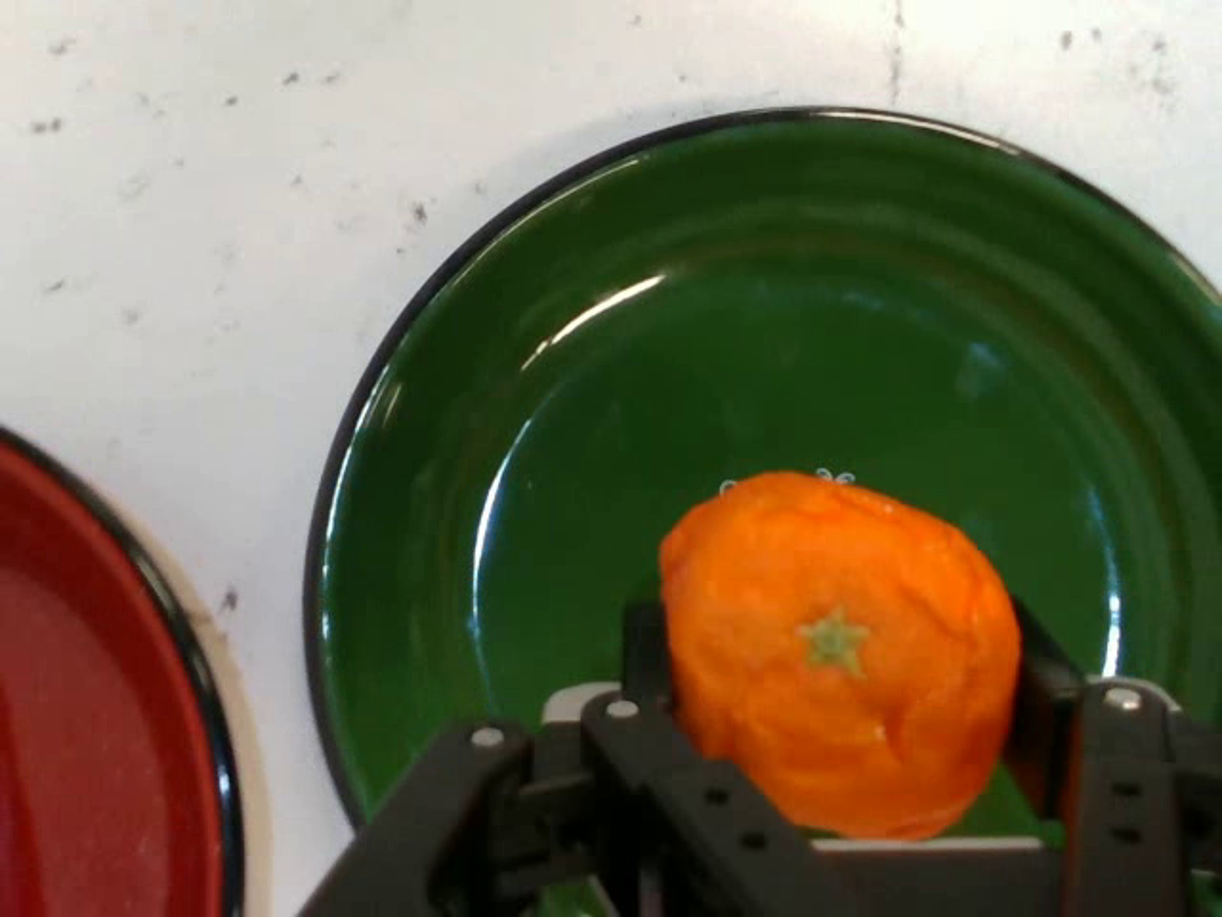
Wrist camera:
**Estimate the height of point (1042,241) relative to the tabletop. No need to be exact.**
18 mm

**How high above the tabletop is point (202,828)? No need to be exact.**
31 mm

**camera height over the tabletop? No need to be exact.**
293 mm

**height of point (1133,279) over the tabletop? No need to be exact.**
22 mm

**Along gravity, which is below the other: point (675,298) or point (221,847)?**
Point (675,298)

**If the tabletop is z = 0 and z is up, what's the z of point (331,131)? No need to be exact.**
0 mm

